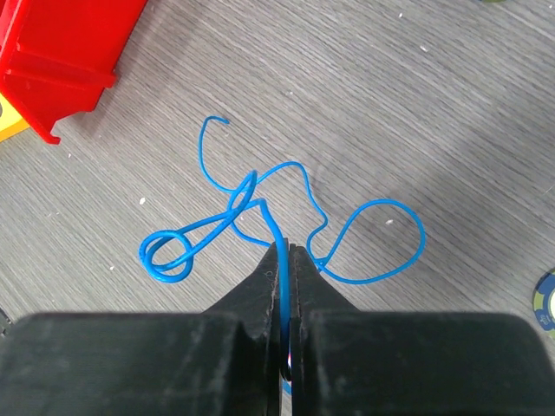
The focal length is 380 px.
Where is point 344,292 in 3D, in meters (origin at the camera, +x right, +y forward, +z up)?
(0.039, 0.216, -0.049)

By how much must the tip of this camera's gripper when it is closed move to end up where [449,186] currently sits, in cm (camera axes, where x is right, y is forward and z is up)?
(8.4, 3.8, 2.8)

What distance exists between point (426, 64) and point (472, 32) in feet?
0.082

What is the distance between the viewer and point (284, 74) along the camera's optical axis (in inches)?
8.69

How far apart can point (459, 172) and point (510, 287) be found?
0.063 m

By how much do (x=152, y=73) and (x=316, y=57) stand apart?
11.9cm

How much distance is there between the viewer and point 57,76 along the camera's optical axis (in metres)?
0.234

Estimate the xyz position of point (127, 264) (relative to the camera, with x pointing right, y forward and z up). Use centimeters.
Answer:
(-11.2, 28.6, -4.3)

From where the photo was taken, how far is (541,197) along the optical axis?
0.561 feet

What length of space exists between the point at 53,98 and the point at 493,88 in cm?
25.9

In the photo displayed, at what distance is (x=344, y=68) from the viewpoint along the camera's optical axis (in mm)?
205

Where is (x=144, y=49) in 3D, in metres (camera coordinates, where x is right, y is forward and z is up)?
(-0.092, 0.262, 0.109)

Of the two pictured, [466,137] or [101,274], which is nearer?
[466,137]

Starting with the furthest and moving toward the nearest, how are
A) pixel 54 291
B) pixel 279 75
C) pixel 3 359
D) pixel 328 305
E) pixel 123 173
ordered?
pixel 54 291 > pixel 123 173 > pixel 279 75 > pixel 328 305 > pixel 3 359

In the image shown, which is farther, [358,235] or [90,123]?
[90,123]

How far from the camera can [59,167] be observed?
308mm

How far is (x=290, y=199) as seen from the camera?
22.6 cm

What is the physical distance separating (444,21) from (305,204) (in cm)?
12.0

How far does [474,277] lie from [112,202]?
25.0 centimetres

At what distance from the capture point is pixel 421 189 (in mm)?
194

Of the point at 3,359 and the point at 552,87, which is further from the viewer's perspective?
the point at 552,87

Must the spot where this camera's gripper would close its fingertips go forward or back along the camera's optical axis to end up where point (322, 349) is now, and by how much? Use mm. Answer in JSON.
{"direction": "back", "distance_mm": 115}

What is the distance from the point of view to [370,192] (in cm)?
20.5

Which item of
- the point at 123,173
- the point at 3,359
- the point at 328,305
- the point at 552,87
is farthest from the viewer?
the point at 123,173

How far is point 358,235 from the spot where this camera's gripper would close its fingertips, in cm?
7.4

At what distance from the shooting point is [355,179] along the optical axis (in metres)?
0.208

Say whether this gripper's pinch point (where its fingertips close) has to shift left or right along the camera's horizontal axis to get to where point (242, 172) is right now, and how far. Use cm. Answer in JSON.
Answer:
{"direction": "left", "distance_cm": 2.6}
